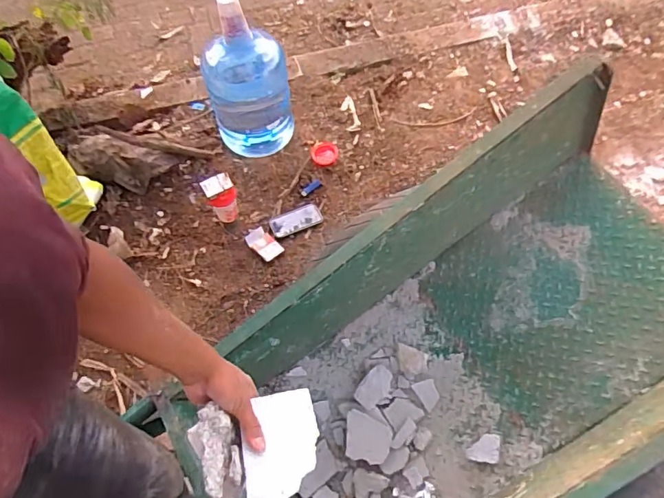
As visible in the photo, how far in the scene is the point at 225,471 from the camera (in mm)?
623

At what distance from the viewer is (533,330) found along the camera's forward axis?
3.566 ft

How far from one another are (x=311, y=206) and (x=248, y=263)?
11.46 inches

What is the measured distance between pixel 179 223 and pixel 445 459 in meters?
1.109

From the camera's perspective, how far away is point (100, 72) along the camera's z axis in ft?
7.539

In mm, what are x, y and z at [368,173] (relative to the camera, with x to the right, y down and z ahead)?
(129, -264, 1742)

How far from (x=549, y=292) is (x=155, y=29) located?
7.243 feet

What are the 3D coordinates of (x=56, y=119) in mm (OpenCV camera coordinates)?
(-1139, -536, 2054)

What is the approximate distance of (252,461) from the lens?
623mm

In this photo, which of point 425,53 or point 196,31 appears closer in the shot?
point 425,53

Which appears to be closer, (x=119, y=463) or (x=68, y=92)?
(x=119, y=463)

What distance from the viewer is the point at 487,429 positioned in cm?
107.9

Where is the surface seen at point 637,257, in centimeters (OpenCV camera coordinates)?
(65.5, 1.8, 106.4)

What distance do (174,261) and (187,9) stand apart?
1.519m

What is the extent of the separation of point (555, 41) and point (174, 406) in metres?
1.947

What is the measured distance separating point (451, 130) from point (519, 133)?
0.930 metres

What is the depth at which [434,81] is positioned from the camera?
193.8 centimetres

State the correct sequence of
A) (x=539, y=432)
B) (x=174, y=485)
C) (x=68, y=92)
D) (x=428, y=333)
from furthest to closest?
(x=68, y=92) → (x=428, y=333) → (x=539, y=432) → (x=174, y=485)

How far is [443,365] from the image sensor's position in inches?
44.89

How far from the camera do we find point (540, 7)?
2.077m

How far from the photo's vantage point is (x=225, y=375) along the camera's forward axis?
2.132 feet

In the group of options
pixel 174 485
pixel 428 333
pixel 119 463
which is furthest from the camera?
pixel 428 333

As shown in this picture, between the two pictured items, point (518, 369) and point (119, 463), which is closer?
point (119, 463)
